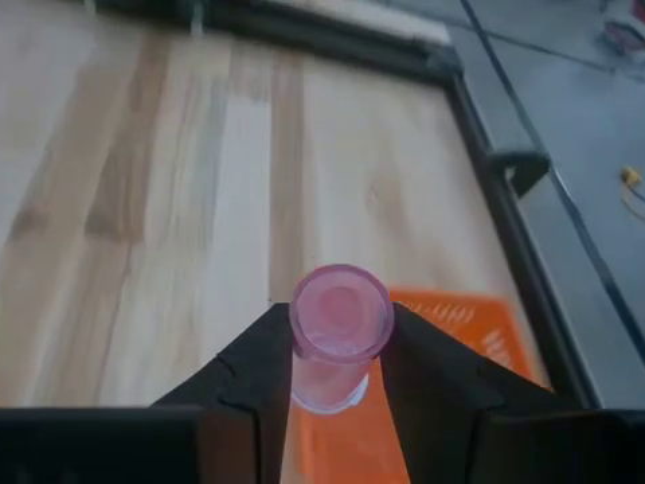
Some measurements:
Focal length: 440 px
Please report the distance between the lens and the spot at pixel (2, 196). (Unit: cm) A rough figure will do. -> Approximately 28 cm.
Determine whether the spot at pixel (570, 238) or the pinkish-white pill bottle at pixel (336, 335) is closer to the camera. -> The pinkish-white pill bottle at pixel (336, 335), by the look of it.
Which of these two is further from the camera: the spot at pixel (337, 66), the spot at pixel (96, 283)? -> The spot at pixel (337, 66).
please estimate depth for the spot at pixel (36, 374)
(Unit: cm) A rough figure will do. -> I'd estimate 23 cm.
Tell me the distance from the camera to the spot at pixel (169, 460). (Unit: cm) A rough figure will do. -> It's 4 cm away.
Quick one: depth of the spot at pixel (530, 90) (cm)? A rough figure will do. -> About 266 cm from the camera.
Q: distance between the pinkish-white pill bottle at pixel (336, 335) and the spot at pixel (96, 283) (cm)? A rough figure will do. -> It's about 23 cm.
